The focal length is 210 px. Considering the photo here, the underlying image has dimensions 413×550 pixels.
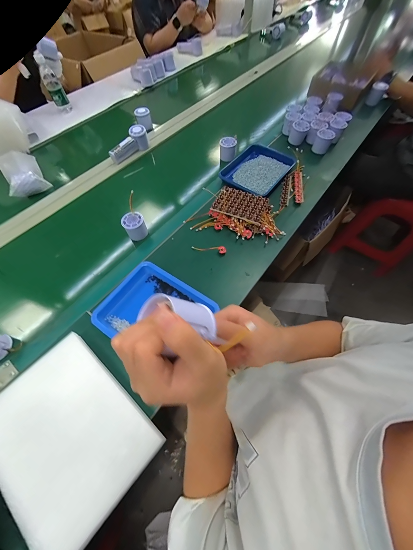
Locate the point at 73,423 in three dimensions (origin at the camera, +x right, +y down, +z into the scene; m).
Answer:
(-0.245, 0.273, 0.386)

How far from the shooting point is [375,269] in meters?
1.299

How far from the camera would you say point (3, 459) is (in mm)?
315

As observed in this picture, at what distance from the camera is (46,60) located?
823mm

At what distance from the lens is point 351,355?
0.916 feet

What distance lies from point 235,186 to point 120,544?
1.311 meters

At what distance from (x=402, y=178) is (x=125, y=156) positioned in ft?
3.773

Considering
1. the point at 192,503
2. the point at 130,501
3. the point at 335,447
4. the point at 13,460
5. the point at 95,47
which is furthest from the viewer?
the point at 95,47

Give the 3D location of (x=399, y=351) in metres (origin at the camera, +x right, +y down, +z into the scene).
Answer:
(0.213, 0.085, 0.232)

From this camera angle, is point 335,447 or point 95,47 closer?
point 335,447

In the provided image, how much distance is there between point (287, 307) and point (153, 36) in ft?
6.219

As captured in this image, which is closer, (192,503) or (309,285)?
(192,503)

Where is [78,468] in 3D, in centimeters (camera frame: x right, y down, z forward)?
(-21.5, 32.6, 35.3)

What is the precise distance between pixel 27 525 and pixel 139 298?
0.356 metres

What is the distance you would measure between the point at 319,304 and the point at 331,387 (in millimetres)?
1143

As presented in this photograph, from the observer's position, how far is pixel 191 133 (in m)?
1.694

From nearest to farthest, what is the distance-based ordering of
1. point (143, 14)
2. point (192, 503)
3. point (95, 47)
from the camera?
point (192, 503) → point (143, 14) → point (95, 47)

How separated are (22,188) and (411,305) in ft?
6.231

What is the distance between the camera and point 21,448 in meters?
0.332

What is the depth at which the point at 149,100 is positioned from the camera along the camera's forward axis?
110.7cm

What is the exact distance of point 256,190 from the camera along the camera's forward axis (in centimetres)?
62.5

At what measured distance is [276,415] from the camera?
248 millimetres

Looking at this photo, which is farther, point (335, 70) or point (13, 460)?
point (335, 70)
